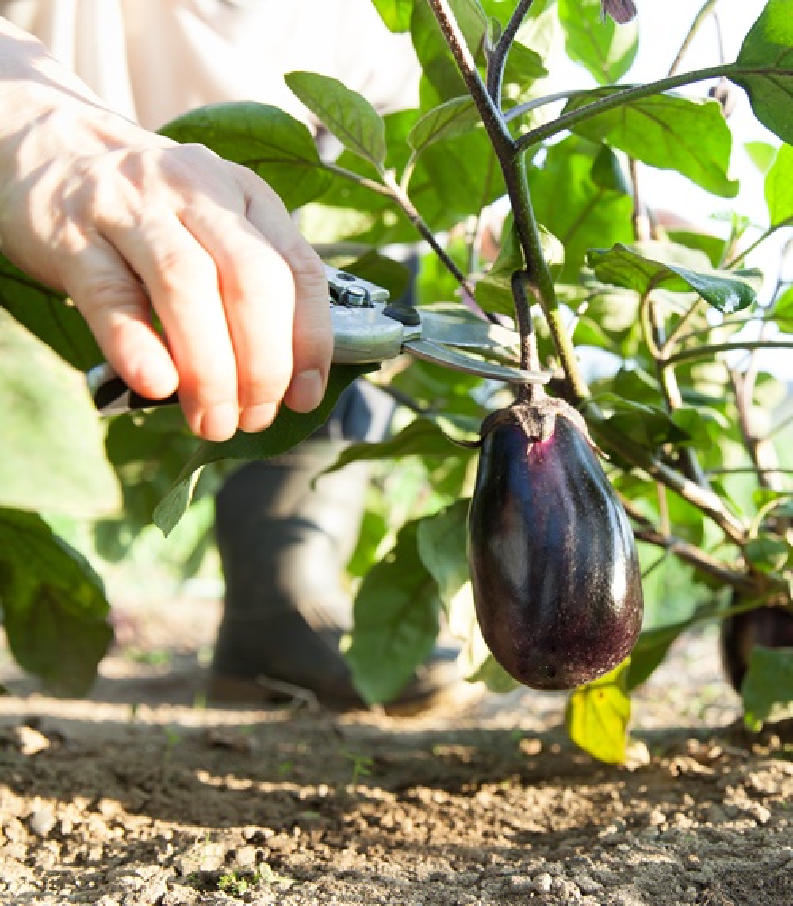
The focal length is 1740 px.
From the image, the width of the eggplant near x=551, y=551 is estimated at 7.1cm.
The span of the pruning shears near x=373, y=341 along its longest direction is 19.1cm.
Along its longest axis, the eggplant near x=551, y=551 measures 12.3cm.
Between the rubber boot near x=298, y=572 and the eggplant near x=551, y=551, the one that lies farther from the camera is the rubber boot.
